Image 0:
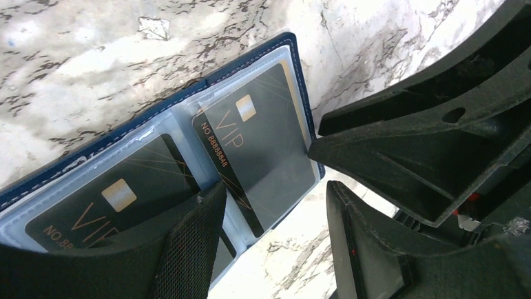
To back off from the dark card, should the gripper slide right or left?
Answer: Right
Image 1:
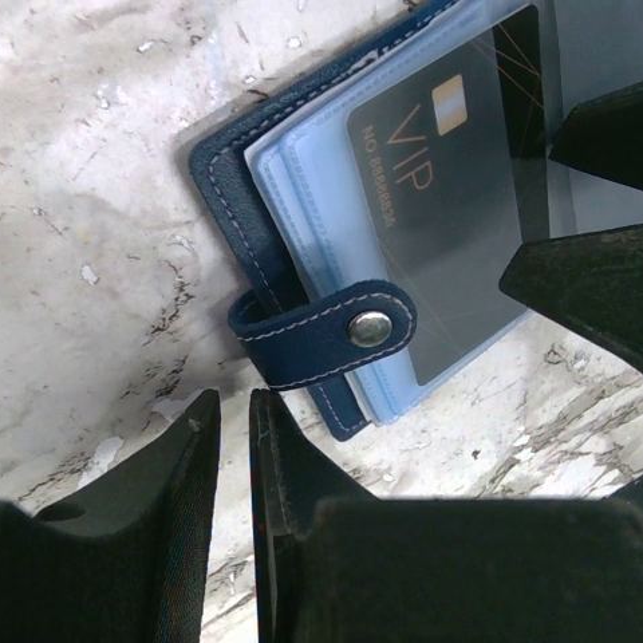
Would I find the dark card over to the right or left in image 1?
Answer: Right
